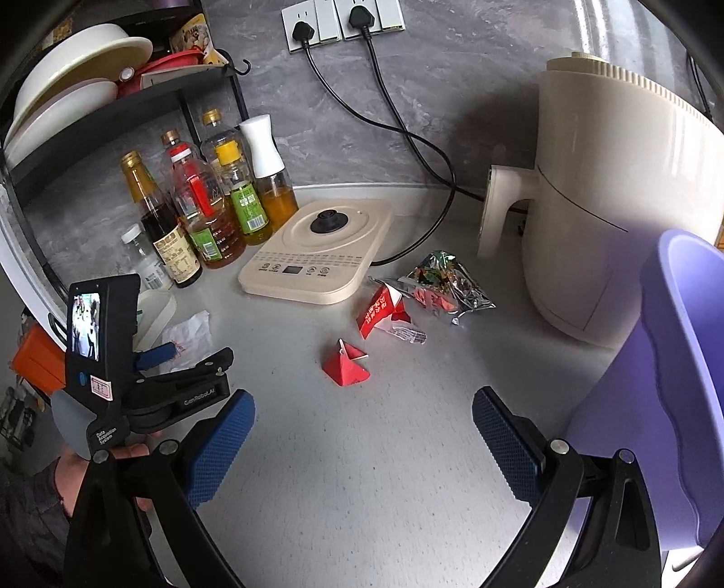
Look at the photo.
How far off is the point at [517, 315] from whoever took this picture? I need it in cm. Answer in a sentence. The distance from the camera to the point at [517, 315] is 26.1 cm.
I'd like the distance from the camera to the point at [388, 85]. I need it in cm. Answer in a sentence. From where the picture was taken, the point at [388, 85] is about 29.3 cm away.
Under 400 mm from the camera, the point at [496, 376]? Yes.
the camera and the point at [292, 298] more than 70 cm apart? No.
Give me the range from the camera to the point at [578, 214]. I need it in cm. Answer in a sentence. The point at [578, 214] appears at a camera distance of 15.7 cm.
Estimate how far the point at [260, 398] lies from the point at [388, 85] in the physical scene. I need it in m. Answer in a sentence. A straight line from the point at [388, 85] to the point at [260, 398] would be 0.424 m long.
